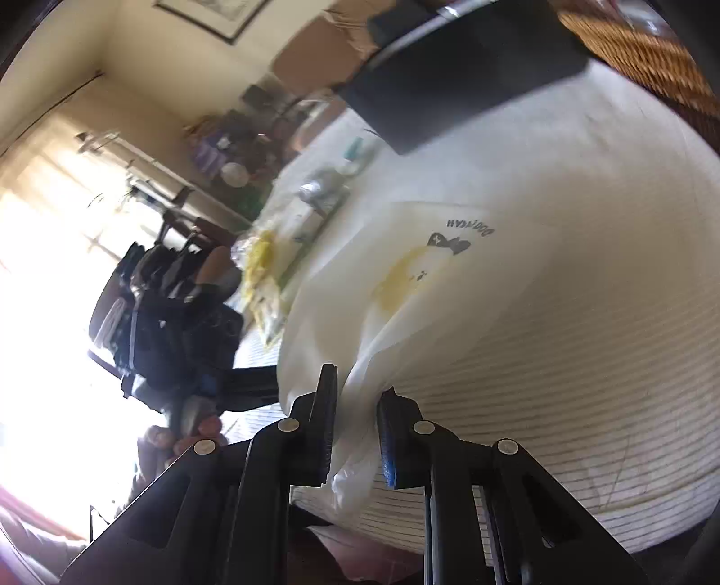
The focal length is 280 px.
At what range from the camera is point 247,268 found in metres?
0.370

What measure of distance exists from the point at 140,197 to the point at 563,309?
1.914 metres

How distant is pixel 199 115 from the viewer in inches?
67.27

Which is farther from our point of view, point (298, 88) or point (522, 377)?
point (298, 88)

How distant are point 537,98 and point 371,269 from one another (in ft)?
0.780

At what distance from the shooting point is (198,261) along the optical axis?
118.3cm

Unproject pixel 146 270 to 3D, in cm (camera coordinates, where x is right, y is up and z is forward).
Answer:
(-101.1, 14.1, 107.3)

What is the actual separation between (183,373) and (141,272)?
1297 mm

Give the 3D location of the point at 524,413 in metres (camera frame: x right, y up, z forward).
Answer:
(0.071, -0.048, 0.093)

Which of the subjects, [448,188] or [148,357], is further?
[448,188]

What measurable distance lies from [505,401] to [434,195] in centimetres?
16.9

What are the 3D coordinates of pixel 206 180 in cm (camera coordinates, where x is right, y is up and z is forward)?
(-118.9, 95.5, 186.8)

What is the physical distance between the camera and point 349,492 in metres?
0.118

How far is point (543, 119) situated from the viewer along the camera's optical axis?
0.152 metres

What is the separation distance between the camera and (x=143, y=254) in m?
1.127

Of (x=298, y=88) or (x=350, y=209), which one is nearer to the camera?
(x=350, y=209)

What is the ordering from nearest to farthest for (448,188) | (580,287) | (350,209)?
(580,287) < (448,188) < (350,209)

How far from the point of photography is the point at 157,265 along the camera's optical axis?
110.5 centimetres

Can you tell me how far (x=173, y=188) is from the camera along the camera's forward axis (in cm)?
135.6

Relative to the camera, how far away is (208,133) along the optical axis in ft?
5.607

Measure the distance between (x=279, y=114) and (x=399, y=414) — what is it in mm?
1786

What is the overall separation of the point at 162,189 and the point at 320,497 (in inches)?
72.12

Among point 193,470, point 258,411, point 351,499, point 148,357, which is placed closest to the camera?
point 193,470
